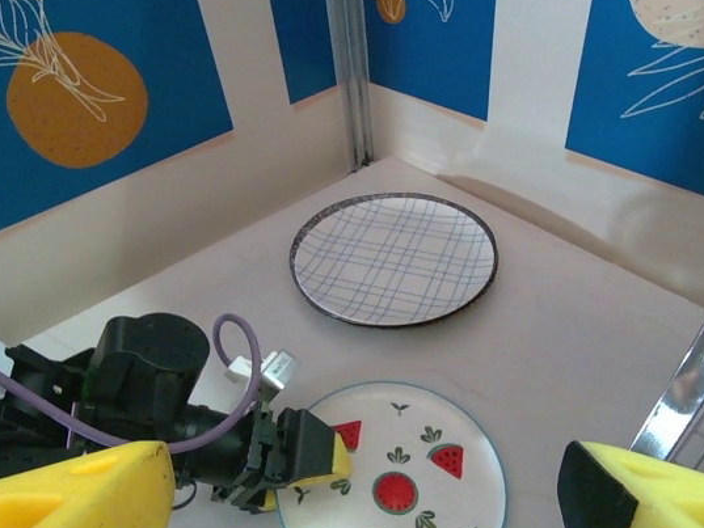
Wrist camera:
depth reading for point 323,36 (millimetres):
833
measured depth of point 430,122 (millimetres):
826
camera-to-point 139,408 distance (millimetres):
338
point 391,481 camera range (millimetres):
469
point 88,79 ↔ point 391,481 distance (millimetres):
586
